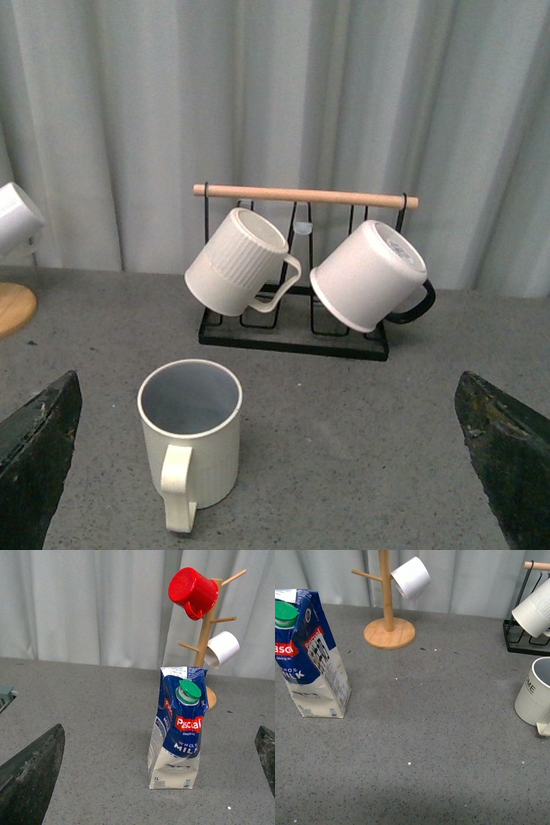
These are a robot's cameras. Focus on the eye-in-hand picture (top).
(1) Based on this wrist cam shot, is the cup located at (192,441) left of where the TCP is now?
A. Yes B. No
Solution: A
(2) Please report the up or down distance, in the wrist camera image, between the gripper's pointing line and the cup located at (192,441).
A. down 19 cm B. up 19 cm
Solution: A
